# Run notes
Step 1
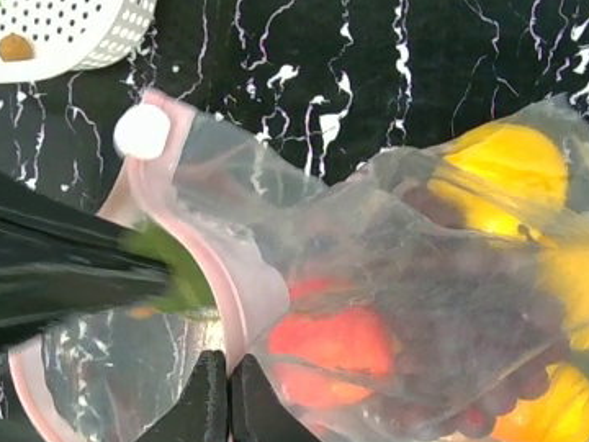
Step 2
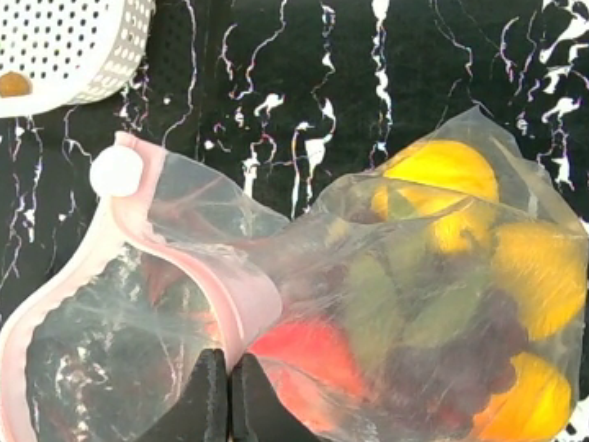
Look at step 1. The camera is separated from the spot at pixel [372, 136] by forty-three centimetres.
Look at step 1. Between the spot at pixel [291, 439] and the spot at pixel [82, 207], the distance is forty-three centimetres.
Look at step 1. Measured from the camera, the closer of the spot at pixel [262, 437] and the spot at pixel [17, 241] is the spot at pixel [262, 437].
